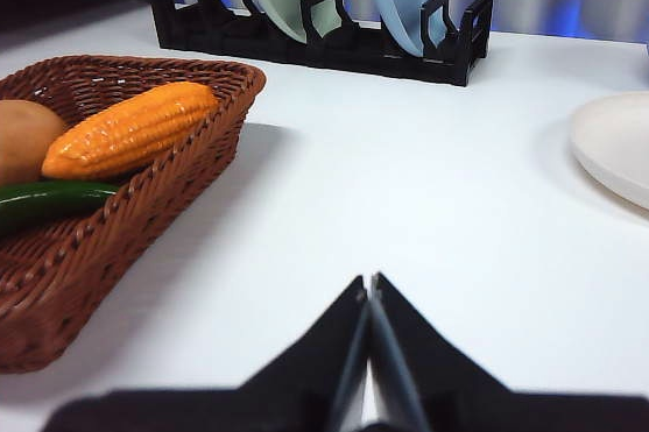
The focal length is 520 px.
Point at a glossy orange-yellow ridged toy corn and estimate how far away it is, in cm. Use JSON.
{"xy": [131, 128], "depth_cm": 33.2}
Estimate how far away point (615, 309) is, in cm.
27.1
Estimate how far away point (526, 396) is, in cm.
5.8
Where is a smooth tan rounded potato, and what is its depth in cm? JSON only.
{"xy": [16, 141], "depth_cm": 30.4}
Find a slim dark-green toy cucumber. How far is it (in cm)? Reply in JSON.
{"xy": [41, 200], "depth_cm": 29.8}
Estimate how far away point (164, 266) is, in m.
0.301
